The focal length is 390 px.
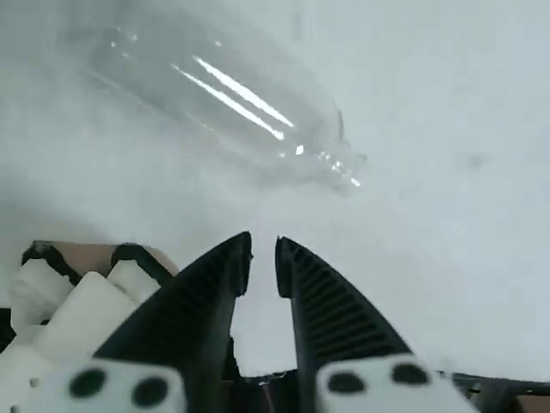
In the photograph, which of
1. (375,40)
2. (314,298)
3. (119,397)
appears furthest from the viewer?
(375,40)

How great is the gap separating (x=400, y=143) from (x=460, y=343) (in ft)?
0.413

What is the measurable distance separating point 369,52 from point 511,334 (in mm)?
170

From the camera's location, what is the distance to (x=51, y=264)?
22.7cm

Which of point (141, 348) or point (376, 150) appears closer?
point (141, 348)

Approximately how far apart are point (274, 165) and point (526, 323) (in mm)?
161

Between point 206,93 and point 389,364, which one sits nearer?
point 389,364

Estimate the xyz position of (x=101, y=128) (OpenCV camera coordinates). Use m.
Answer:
(-0.088, -0.038, 0.189)

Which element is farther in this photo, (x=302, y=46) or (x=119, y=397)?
(x=302, y=46)

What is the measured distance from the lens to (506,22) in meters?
0.149

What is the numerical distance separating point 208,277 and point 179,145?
0.312ft

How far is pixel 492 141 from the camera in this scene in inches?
6.66

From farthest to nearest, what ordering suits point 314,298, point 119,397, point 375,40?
1. point 375,40
2. point 314,298
3. point 119,397

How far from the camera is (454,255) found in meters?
0.196

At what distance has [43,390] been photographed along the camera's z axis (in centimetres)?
7.0

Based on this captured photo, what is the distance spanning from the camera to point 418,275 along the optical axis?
0.669 ft

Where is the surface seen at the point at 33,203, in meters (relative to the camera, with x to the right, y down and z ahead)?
(-0.137, -0.002, 0.214)

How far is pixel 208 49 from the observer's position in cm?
16.7

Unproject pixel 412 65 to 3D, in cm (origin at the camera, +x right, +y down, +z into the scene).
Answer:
(5.3, -5.8, 15.9)

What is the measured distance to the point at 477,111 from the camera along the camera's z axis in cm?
16.5

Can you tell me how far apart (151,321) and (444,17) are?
14.9 centimetres

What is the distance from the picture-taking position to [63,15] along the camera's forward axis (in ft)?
0.548

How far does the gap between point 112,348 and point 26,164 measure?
16.3 centimetres
